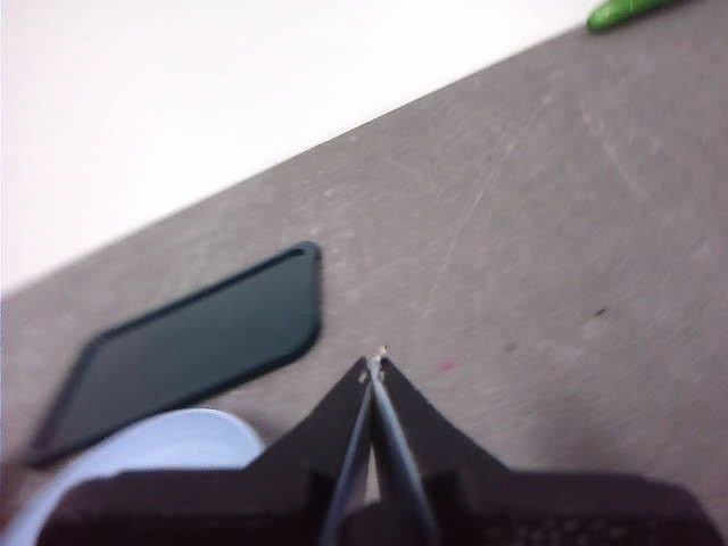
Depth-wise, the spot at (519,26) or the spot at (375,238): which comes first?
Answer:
The spot at (375,238)
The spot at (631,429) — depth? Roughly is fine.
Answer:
224mm
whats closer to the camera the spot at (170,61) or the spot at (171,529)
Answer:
The spot at (171,529)
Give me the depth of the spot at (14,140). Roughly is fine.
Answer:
715mm
